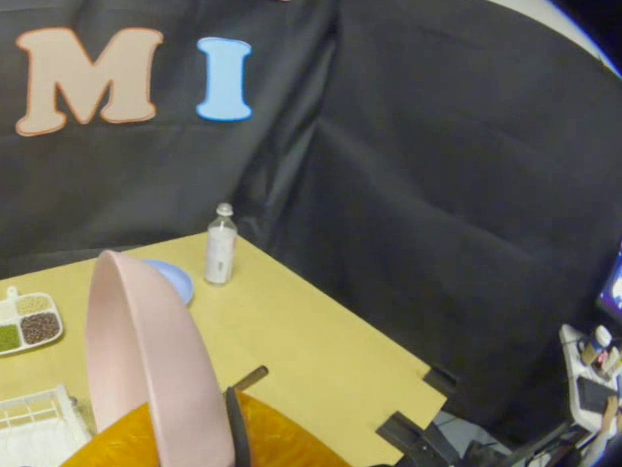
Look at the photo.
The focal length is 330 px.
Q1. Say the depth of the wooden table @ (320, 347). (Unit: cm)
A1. 58.2 cm or so.

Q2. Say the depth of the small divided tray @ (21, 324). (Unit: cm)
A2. 36.9 cm or so.

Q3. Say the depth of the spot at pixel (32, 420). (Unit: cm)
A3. 23.2 cm or so.

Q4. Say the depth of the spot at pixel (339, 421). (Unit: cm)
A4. 42.1 cm or so.

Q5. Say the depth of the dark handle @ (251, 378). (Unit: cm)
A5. 29.0 cm or so.

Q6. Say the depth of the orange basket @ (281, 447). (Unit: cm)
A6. 8.2 cm or so.

